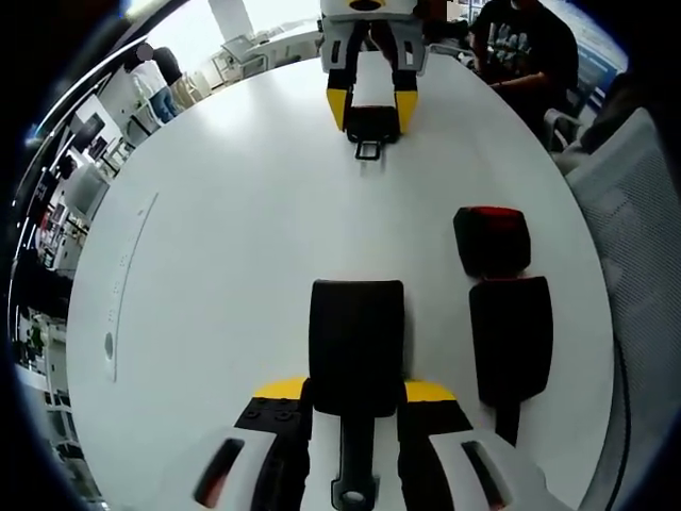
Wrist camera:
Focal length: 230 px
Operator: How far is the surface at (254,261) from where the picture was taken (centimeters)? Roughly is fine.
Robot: about 17 cm
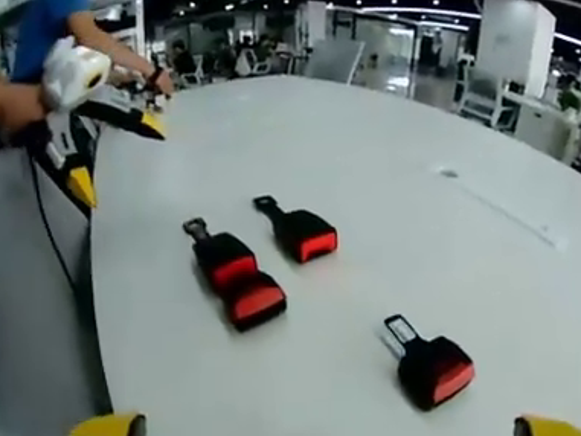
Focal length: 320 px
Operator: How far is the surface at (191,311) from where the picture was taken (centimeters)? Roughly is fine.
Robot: about 29 cm
